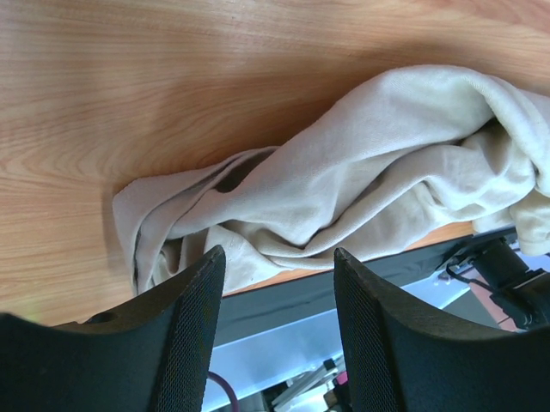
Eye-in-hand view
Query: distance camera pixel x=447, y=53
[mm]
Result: It's about 178 millimetres away.
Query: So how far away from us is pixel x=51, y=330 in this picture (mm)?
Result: Depth: 41 millimetres.
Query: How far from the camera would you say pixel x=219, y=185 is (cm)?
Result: Depth: 15.3 centimetres.
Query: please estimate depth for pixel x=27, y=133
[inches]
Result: Maybe 4.8 inches.
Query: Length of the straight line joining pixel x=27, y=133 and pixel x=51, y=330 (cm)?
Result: Looks like 11.2 centimetres.
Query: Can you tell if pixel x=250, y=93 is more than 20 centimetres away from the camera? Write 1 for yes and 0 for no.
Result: 0
